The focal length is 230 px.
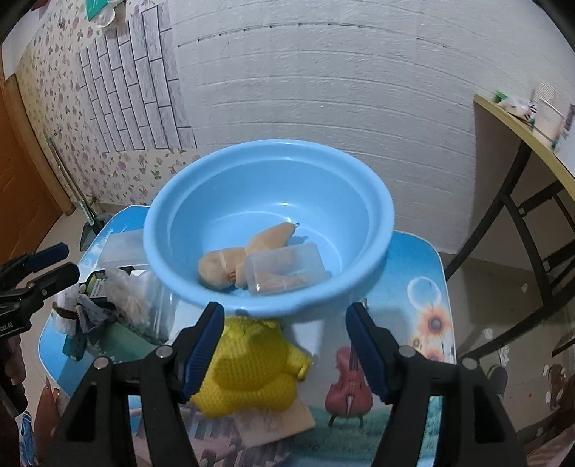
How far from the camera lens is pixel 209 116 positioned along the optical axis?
2.190 ft

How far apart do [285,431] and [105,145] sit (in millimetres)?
1308

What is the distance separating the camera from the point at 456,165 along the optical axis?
1.837 ft

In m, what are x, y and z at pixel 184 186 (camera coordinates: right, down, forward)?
(-0.129, -0.060, 0.268)

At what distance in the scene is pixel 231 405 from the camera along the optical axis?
0.121 meters

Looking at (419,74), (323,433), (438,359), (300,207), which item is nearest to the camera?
(323,433)

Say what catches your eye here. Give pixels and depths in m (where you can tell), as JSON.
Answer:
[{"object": "side table", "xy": [538, 142]}, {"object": "beige plush toy", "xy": [227, 265], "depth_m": 0.224}, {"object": "cardboard card", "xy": [284, 420], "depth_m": 0.141}, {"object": "light blue basin", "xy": [212, 201], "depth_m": 0.305}, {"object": "small picture-printed table", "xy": [420, 277], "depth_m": 0.259}, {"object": "grey cloth", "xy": [91, 315], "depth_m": 0.194}]

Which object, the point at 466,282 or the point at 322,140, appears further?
the point at 466,282

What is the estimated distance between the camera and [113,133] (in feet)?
2.548

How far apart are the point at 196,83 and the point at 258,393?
0.786 meters

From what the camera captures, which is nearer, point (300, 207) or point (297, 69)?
point (300, 207)

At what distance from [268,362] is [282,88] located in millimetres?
646

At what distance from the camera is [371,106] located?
0.533 meters

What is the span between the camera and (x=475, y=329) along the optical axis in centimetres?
64.2

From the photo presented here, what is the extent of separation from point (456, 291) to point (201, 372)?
40.88 inches

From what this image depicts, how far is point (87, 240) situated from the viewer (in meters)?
1.048

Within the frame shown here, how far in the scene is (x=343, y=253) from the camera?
27.0cm

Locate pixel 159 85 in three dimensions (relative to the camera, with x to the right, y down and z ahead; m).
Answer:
(-0.436, -0.521, 0.593)
